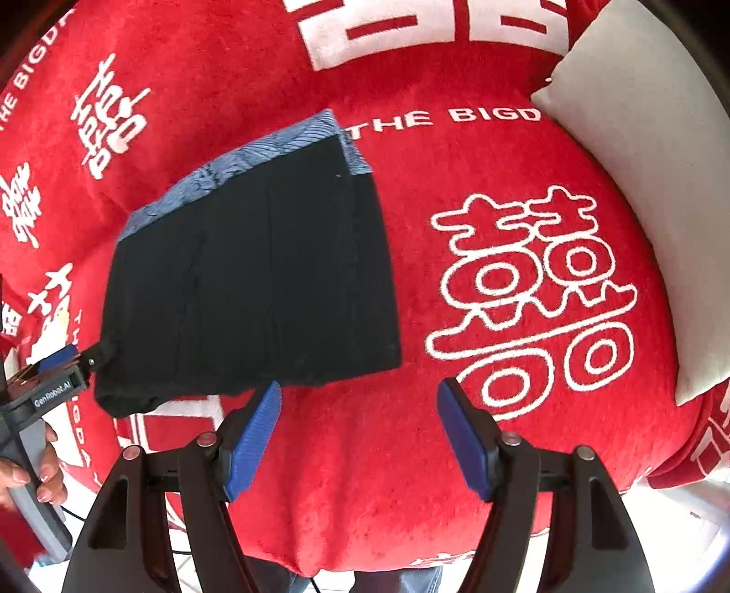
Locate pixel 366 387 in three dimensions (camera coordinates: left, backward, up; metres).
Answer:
(-0.005, -0.188, -0.052)

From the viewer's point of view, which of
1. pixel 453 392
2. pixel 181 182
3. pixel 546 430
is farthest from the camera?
pixel 181 182

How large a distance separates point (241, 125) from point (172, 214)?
15.3 centimetres

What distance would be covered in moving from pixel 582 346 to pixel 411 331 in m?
0.133

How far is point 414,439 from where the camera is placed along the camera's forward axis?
0.174 m

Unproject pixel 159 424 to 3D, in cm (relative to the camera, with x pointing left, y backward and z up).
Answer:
(21.2, -22.9, -12.1)

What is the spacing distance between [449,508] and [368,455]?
76 mm

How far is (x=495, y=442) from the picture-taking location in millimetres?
69

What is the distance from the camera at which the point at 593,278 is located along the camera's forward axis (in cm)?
16.5

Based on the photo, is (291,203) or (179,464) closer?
(179,464)

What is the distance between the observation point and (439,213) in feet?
0.685

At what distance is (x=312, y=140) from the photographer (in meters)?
0.169

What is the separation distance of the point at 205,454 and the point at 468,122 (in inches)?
13.06

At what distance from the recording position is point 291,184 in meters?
0.175

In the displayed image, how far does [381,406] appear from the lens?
0.601ft

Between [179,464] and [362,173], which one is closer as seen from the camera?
[179,464]

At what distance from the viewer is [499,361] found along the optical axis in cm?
17.2
